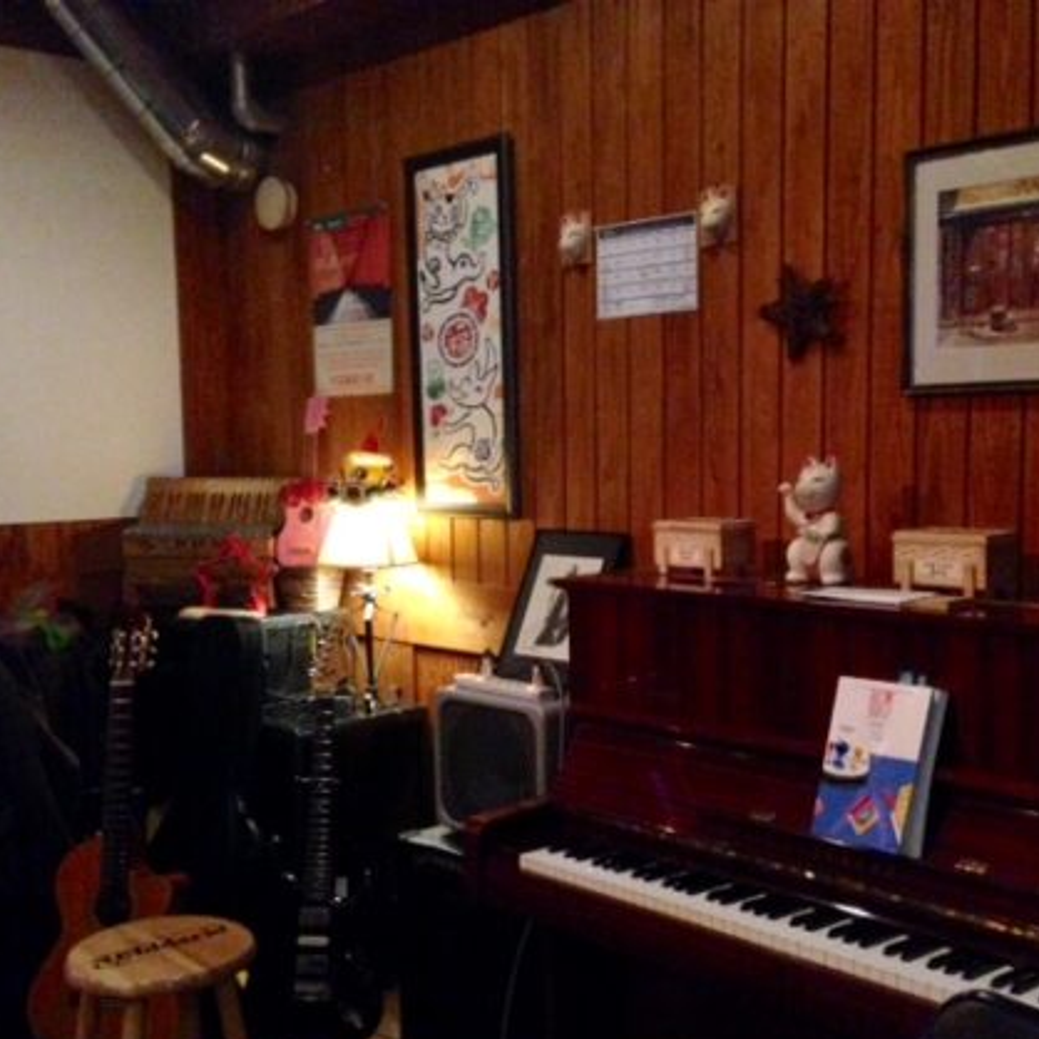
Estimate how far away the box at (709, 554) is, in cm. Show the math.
Edges: (652, 551), (755, 549)
Physical span ≈ 19.5 cm
Span in the image = √((755 - 652)² + (551 - 549)²) = 103 px
Focal length ≈ 1420 px
Distance = focal length · physical span / span in the image = 1420 · 19.5 / 103 = 268.8 cm
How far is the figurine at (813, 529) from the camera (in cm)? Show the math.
Edges: (809, 458), (819, 585)
Physical span ≈ 23.4 cm
Span in the image = √((819 - 809)² + (585 - 458)²) = 127 px
Distance = focal length · physical span / span in the image = 1420 · 23.4 / 127 = 261.6 cm
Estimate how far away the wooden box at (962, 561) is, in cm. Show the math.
Edges: (892, 561), (1018, 561)
Physical span ≈ 20.9 cm
Span in the image = 1018 - 892 = 126 px
Distance = focal length · physical span / span in the image = 1420 · 20.9 / 126 = 235.5 cm
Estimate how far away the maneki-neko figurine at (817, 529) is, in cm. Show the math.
Edges: (809, 458), (818, 585)
Physical span ≈ 23.4 cm
Span in the image = √((818 - 809)² + (585 - 458)²) = 127 px
Distance = focal length · physical span / span in the image = 1420 · 23.4 / 127 = 261.6 cm
